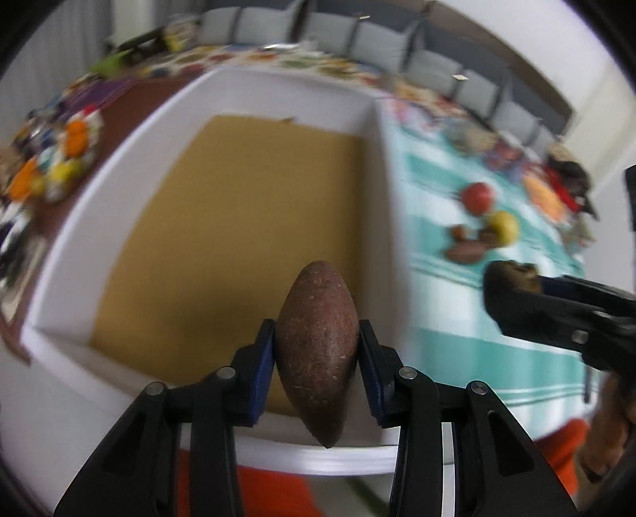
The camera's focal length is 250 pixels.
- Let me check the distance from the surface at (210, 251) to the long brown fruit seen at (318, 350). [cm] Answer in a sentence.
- The long brown fruit seen at (318, 350) lies at a distance from the surface at (210, 251) of about 21.0 centimetres.
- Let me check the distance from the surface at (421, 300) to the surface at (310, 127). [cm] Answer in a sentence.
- The surface at (310, 127) lies at a distance from the surface at (421, 300) of about 34.5 centimetres.
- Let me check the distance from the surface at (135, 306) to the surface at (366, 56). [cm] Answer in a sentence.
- The surface at (366, 56) lies at a distance from the surface at (135, 306) of about 135.9 centimetres.
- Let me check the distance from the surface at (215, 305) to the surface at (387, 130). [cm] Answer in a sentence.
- The surface at (387, 130) lies at a distance from the surface at (215, 305) of about 29.9 centimetres.
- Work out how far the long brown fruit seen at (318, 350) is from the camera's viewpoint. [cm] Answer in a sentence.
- From the viewpoint of this photo, the long brown fruit seen at (318, 350) is 9.2 centimetres away.
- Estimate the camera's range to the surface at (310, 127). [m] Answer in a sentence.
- Seen from the camera, the surface at (310, 127) lies at a depth of 0.397 metres.
